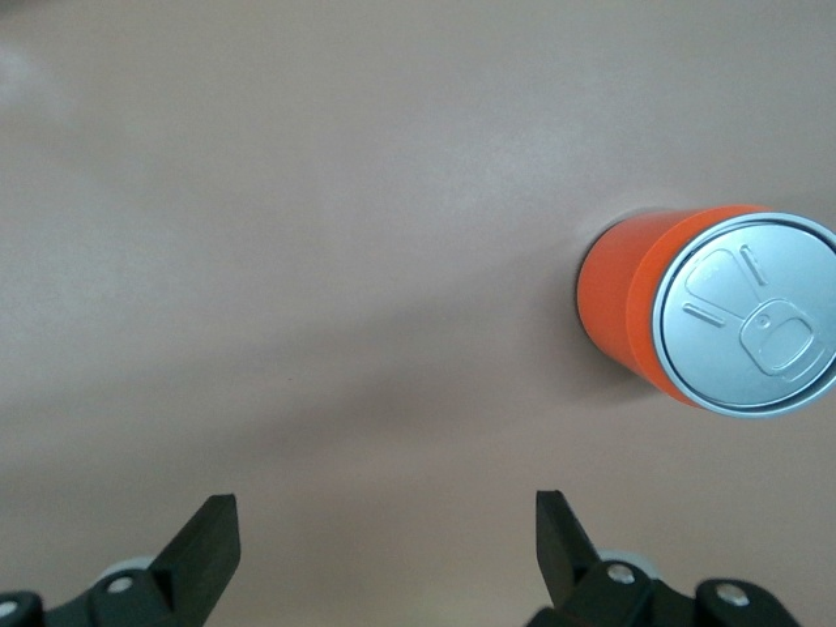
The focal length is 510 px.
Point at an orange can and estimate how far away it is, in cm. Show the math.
Pixel: (712, 301)
Opposite edges: (706, 209), (706, 408)
Size in pixels = 408 - 209 = 199 px
Actual size ≈ 16.2 cm
Distance from the camera = focal length · actual size / size in pixels = 510 · 16.2 / 199 = 41.5 cm
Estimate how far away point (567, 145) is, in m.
0.576
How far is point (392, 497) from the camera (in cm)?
65.7
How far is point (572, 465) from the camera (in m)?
0.639
